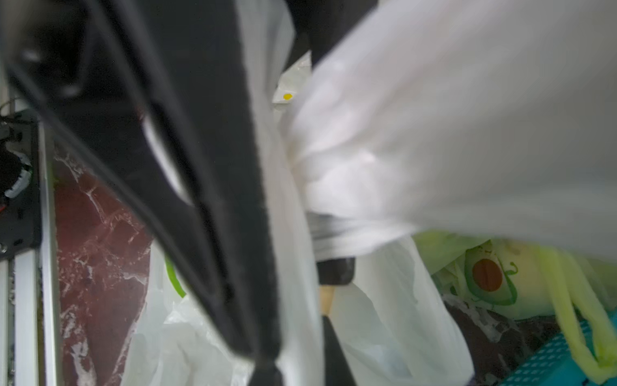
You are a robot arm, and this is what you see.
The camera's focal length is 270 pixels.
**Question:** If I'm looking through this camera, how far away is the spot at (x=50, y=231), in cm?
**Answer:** 34

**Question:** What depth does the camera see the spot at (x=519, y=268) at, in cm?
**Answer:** 25

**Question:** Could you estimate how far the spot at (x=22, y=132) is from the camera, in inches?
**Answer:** 15

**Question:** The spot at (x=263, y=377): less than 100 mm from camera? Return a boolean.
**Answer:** True

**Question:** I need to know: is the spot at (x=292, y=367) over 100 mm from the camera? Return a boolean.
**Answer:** False

